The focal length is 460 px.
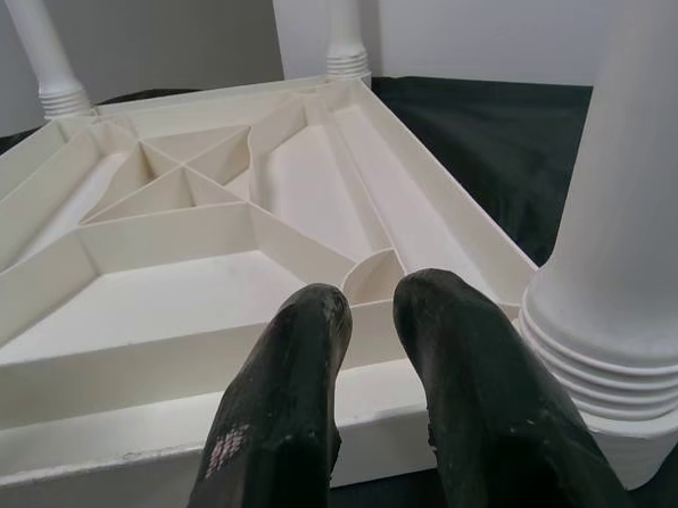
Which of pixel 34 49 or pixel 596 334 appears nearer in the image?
pixel 596 334

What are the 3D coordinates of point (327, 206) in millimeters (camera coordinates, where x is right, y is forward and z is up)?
(-8, 295, 31)

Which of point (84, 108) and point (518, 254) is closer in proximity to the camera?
point (518, 254)

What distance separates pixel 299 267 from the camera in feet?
0.728

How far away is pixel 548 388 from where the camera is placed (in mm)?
64

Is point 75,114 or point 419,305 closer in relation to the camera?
point 419,305

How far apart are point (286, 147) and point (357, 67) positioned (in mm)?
165

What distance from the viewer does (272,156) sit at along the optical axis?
1.274 ft

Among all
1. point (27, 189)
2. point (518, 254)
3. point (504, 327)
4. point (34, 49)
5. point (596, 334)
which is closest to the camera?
point (504, 327)

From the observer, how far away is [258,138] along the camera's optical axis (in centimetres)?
38.7

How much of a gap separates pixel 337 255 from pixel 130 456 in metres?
0.109

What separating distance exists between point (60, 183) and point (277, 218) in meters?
0.216

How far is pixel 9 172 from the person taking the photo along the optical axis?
1.146 ft

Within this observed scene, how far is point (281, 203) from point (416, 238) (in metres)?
0.094

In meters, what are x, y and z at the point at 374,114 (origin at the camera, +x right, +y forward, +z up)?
(0.035, 0.452, 0.138)

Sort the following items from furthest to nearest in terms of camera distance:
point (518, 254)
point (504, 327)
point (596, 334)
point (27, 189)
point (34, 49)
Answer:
point (34, 49) → point (27, 189) → point (518, 254) → point (596, 334) → point (504, 327)

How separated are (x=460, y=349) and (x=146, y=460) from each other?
9.0cm

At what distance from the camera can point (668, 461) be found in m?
0.126

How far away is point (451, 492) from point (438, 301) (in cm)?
3.1

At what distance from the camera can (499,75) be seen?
444 millimetres

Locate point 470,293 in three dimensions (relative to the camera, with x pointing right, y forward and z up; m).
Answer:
(0.023, 0.082, -0.007)

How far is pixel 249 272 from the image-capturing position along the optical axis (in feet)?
0.750

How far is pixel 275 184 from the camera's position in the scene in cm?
32.8
